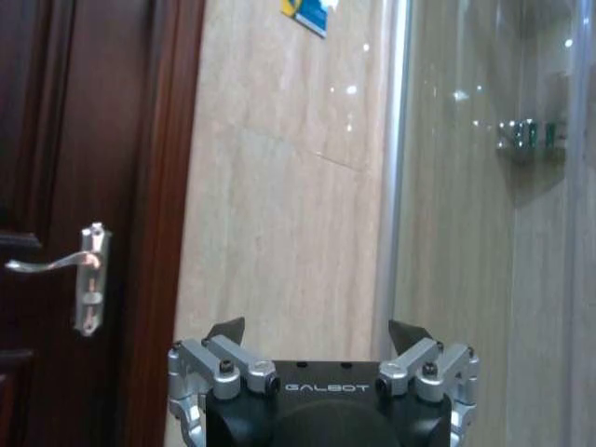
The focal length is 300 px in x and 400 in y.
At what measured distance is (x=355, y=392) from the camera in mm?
128

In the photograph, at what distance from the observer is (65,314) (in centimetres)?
51.9

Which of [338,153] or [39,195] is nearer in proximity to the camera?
[39,195]

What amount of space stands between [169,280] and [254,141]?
253mm

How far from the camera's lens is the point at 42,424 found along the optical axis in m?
0.51

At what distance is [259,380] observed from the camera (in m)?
0.13

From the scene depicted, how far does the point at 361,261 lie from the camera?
0.76 m

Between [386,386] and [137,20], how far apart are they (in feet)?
2.14

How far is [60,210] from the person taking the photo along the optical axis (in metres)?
0.51

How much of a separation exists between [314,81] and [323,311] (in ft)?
1.28

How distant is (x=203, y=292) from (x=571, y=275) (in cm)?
62.7

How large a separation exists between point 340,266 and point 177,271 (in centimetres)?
37.1

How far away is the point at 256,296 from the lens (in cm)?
60.5

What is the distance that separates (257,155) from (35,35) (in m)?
0.38

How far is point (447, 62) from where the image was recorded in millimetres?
778

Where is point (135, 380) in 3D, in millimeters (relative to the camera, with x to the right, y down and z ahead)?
(-264, 184, 481)

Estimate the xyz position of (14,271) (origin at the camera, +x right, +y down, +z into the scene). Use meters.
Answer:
(-0.458, 0.054, 0.483)

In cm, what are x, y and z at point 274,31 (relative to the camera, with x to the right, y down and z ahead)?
(-5.6, -30.3, 62.6)

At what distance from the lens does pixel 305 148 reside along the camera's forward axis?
26.37 inches

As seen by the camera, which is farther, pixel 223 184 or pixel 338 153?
pixel 338 153

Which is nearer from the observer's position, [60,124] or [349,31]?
[60,124]
